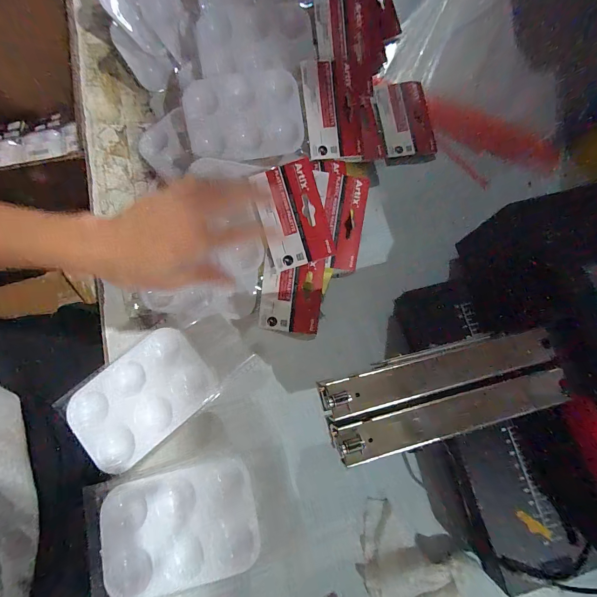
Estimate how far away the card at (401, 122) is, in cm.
38.4
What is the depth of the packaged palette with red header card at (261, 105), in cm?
34.3
